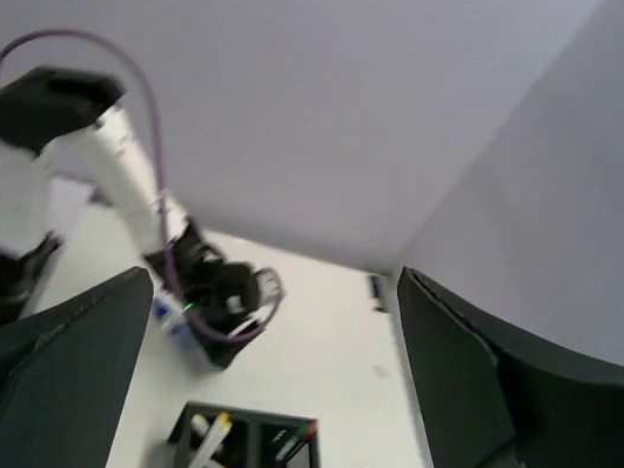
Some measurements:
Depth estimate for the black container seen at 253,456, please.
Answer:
588 mm
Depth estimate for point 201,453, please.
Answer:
599 mm
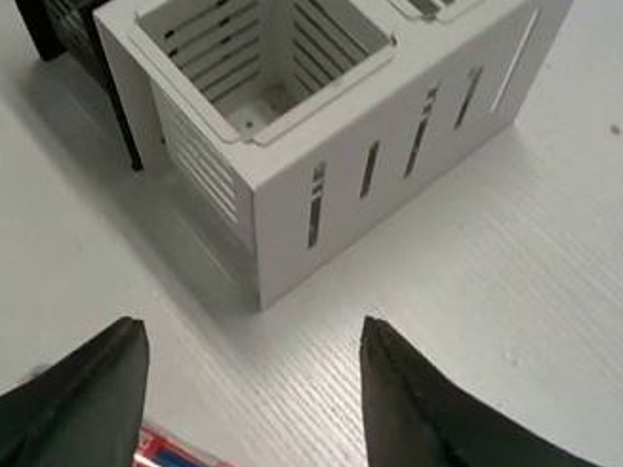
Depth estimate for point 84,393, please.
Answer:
103 mm
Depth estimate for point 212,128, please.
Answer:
277 mm
